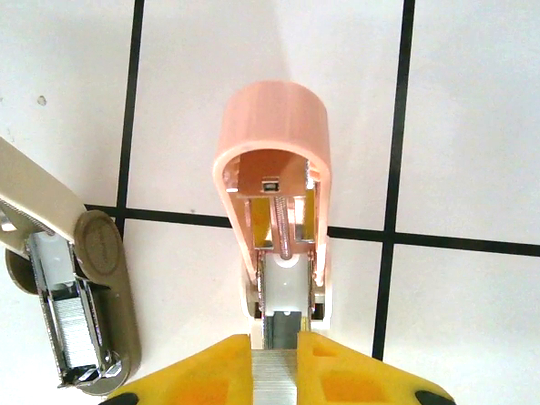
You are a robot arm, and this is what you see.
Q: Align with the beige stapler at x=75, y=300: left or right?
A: left
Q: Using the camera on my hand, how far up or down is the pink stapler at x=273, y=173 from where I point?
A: up 2.0 inches
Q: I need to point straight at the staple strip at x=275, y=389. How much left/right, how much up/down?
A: right 0.0 inches, down 0.4 inches
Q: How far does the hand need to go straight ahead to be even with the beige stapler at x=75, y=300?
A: approximately 1.1 inches
